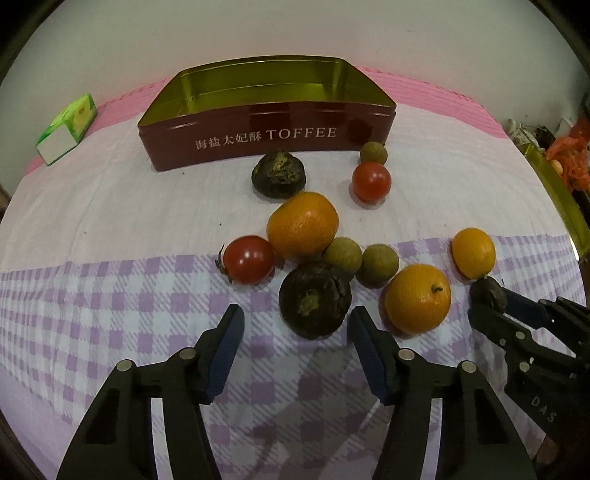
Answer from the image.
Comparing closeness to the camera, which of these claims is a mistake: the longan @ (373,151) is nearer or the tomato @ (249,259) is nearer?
the longan is nearer
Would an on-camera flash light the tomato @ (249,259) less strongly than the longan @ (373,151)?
no
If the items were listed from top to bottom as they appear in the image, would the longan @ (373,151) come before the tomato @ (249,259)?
yes
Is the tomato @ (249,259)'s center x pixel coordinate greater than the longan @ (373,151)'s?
no
